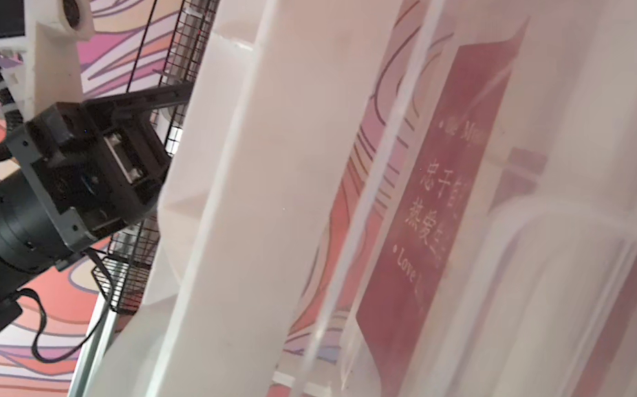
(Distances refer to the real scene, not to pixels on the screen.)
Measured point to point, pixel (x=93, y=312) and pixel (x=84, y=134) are 46 centimeters apart.
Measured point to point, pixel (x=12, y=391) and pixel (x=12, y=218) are 51 centimeters apart.
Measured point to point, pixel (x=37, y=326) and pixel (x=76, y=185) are 49 centimeters apart.
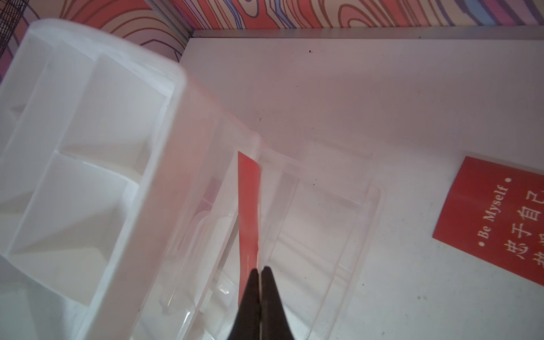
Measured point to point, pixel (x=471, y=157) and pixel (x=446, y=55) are 13 centimeters apart.
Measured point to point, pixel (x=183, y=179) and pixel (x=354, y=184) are 23 centimeters apart.
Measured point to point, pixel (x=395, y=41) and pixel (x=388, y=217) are 24 centimeters apart.
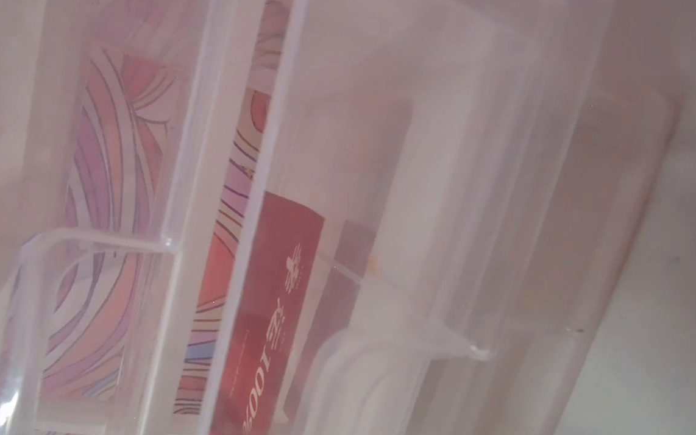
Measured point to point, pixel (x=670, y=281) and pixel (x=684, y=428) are 4 centimeters apart.
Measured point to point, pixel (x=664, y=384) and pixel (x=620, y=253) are 4 centimeters apart.
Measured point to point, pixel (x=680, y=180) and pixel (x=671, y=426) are 7 centimeters apart.
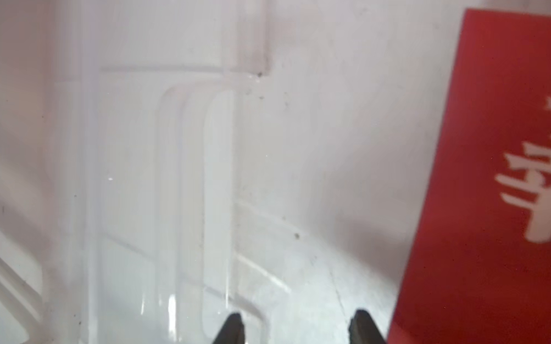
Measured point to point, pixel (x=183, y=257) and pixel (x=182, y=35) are 9 centimeters apart.
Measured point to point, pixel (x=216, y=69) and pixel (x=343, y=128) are 6 centimeters apart.
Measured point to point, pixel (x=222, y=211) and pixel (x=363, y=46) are 8 centimeters apart.
